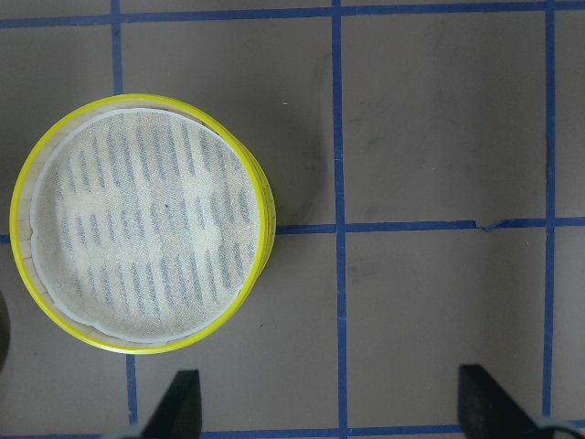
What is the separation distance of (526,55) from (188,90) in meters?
0.375

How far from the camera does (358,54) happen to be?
464mm

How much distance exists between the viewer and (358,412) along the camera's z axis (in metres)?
0.490

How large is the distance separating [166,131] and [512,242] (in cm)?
38.7

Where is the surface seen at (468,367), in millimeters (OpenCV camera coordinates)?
(56, 50, 140)

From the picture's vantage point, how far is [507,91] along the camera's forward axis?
0.466 metres

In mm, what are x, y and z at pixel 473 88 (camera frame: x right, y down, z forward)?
(193, -142, 465)

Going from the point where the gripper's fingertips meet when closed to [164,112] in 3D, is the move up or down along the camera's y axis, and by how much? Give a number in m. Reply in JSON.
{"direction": "up", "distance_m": 0.149}

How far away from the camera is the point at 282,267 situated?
1.572 ft

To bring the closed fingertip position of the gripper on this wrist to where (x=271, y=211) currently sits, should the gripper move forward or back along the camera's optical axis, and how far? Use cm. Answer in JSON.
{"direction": "forward", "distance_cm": 24.5}

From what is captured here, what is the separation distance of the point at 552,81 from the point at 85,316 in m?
0.539

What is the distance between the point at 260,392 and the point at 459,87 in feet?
1.351

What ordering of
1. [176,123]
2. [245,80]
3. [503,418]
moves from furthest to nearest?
[245,80], [176,123], [503,418]

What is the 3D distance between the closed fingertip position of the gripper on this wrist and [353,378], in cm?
35.5

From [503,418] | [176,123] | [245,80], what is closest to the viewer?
[503,418]

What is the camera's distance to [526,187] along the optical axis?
47.2 cm

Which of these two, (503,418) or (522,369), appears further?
(522,369)

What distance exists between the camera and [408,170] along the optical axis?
47.2 cm

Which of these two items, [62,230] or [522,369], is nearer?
[62,230]

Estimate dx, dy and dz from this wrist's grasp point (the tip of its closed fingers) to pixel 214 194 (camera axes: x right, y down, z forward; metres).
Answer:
(-0.088, -0.081, 0.230)

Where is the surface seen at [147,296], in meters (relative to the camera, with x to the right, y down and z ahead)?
(-0.141, 0.075, 0.395)

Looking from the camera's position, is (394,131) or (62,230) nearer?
(62,230)

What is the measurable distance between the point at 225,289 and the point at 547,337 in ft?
1.220

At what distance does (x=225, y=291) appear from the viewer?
395 mm

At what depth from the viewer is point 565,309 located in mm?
481

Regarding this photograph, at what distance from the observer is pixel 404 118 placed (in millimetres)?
468

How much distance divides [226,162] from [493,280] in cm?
32.6
